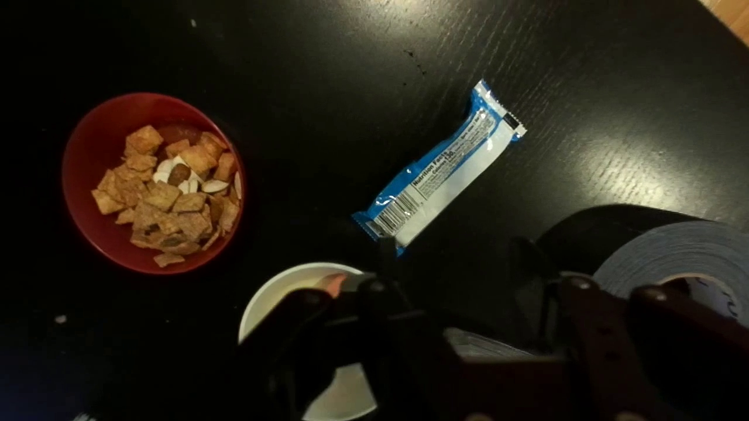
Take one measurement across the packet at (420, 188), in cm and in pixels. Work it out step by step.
Real size ≈ 13.6 cm
Edges: (372, 237), (502, 107)
Size in the image = √((502 − 372)² + (237 − 107)²) = 184 px
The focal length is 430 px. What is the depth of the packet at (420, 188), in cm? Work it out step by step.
Depth = focal length × real size / size in the image = 430 × 13.6 / 184 = 31.8 cm
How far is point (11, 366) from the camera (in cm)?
36.0
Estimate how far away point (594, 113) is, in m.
0.32
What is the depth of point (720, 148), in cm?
32.7
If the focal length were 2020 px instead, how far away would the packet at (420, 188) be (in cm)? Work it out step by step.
Depth = focal length × real size / size in the image = 2020 × 13.6 / 184 = 149.3 cm
